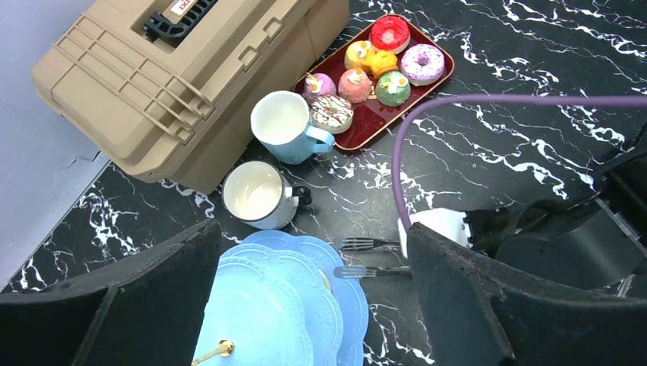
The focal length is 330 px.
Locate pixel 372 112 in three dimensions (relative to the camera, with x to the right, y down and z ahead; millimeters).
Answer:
(92, -122, 546)

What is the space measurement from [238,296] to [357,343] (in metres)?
0.220

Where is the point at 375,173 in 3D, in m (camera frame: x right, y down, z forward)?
(0.091, -0.020, 0.524)

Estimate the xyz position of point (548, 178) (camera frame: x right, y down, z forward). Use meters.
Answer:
(0.338, -0.012, 0.478)

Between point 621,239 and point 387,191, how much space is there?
0.317 m

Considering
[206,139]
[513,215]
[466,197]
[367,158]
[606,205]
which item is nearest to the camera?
[606,205]

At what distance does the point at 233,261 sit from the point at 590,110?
55.9cm

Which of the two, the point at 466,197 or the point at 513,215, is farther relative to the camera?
the point at 466,197

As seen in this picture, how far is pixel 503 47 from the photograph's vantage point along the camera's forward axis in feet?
1.797

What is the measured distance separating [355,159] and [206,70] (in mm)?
262

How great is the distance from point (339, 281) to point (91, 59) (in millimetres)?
432

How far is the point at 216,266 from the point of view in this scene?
145mm

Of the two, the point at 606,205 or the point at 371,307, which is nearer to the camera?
the point at 606,205

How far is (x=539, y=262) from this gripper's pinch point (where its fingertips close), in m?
0.167

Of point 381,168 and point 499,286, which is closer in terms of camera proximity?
point 499,286

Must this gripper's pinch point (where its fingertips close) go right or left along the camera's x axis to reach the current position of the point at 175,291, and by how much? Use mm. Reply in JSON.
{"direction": "left", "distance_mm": 42}

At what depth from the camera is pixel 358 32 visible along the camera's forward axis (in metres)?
0.603

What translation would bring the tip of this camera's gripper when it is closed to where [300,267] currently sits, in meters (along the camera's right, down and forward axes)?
(-0.017, 0.077, 0.236)

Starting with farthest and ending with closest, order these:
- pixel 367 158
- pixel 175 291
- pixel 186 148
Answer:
pixel 367 158 > pixel 186 148 > pixel 175 291

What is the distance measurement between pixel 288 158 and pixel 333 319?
0.786 feet

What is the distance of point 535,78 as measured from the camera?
20.60 inches

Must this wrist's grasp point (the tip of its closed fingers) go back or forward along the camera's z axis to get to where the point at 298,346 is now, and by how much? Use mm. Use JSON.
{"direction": "forward", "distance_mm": 126}

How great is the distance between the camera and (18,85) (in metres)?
0.468

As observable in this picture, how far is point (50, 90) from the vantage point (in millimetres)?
398

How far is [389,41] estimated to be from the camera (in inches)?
21.55

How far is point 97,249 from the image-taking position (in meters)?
0.568

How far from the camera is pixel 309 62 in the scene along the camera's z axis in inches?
22.53
